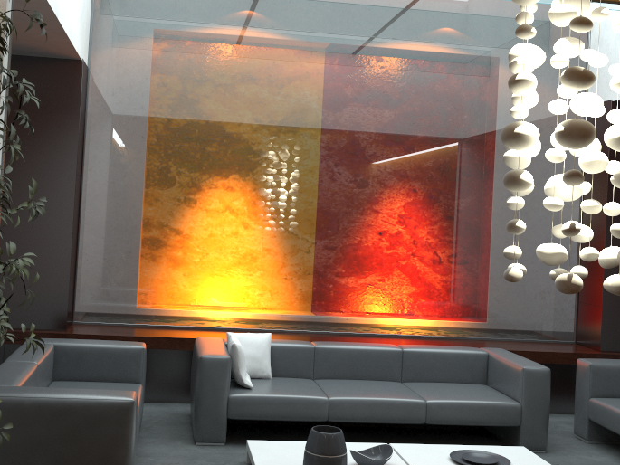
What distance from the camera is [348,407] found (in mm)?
6101

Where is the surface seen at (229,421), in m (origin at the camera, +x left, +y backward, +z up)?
(0.67, -6.69, -1.56)

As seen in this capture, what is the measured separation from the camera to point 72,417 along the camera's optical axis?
4.35 meters

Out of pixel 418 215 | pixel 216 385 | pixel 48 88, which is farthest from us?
pixel 418 215

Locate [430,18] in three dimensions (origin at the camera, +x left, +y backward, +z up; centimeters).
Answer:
(-120, -798, 213)

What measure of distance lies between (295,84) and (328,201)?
1181 millimetres

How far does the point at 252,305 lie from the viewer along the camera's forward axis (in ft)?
25.4

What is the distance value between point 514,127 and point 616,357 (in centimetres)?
523

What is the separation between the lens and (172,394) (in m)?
7.17

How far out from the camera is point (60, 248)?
695 cm

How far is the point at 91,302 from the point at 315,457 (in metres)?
3.49

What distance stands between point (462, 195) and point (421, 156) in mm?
581

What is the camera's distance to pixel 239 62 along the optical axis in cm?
766

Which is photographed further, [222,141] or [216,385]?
[222,141]

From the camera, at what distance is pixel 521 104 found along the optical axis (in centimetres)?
329

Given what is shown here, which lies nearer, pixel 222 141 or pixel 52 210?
pixel 52 210

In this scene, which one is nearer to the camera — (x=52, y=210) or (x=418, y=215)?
(x=52, y=210)

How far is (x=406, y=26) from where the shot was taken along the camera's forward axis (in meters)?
7.94

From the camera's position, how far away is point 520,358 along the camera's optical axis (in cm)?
668

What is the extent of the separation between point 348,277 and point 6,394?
13.6ft

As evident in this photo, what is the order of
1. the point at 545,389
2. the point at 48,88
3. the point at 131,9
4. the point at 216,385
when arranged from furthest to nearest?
the point at 131,9, the point at 48,88, the point at 545,389, the point at 216,385

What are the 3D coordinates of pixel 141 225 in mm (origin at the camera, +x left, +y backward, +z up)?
(1596, -7540, 64)

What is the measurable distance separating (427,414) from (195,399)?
1766 millimetres
